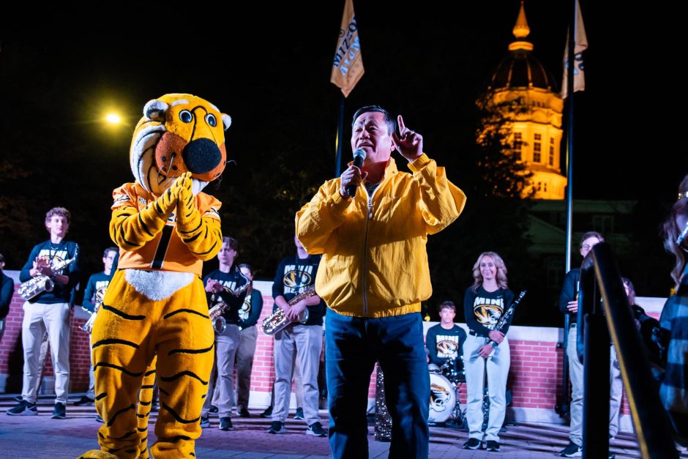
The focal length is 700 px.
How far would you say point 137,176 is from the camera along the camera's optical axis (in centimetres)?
444

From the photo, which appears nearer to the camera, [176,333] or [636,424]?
[636,424]

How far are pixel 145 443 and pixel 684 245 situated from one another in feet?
10.6

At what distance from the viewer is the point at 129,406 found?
404 centimetres

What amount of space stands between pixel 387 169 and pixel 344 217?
0.42 metres

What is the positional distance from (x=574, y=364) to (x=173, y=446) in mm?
4884

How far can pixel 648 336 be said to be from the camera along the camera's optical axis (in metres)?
2.91

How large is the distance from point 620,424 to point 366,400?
25.9 ft

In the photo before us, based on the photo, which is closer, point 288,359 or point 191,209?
point 191,209

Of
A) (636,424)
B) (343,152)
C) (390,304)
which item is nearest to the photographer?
(636,424)

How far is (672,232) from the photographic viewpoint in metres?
3.07

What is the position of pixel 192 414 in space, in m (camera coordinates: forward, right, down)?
(4.07, -0.88, 1.08)

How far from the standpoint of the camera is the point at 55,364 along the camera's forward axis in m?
8.38

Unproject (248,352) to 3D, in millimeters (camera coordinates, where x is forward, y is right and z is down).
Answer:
(9883, -1345, 1732)

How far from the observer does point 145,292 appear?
4102 millimetres

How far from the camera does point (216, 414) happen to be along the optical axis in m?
9.68

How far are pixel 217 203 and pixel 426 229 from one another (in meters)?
1.55

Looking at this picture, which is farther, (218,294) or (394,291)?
(218,294)

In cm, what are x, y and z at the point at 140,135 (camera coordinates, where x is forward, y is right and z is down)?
(443, -128, -59)

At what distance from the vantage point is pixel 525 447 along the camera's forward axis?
7.98 metres

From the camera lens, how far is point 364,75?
1039 inches

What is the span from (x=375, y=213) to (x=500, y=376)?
176 inches

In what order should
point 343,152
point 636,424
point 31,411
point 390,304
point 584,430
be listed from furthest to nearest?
point 343,152 → point 31,411 → point 390,304 → point 584,430 → point 636,424
